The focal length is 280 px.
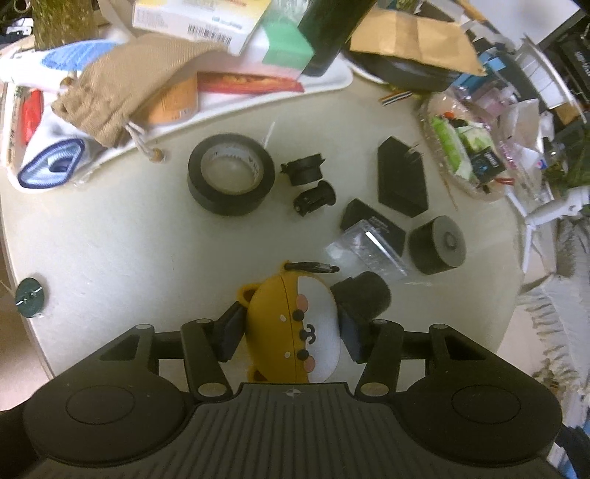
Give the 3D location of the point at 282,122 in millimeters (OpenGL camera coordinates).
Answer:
(-10, 130, -271)

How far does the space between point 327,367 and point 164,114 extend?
8.40 inches

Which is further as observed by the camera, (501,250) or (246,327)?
(501,250)

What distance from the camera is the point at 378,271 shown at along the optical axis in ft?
0.84

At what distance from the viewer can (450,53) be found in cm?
27.6

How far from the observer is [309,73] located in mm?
304

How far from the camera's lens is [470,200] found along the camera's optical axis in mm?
374

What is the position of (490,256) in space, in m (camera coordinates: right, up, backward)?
(0.321, -0.018, -0.357)

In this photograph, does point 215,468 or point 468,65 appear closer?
point 215,468

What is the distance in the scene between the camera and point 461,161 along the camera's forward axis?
0.34m

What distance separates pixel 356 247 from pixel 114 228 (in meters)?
0.21

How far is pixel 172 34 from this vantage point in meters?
0.17

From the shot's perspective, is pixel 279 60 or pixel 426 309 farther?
pixel 426 309

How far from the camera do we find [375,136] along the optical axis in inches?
12.74

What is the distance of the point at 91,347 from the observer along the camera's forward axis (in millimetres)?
149

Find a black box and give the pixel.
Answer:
[388, 231]

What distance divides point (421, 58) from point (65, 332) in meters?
0.49

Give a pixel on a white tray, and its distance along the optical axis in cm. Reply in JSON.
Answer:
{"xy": [325, 87], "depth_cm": 29.0}

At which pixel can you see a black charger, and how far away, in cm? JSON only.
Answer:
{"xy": [402, 177], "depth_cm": 27.8}

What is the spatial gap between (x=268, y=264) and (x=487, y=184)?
414mm

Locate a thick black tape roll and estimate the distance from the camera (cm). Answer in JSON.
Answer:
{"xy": [231, 173], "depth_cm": 23.3}

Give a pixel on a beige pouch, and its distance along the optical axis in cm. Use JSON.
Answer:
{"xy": [122, 92], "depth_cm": 14.1}

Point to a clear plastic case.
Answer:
(369, 251)
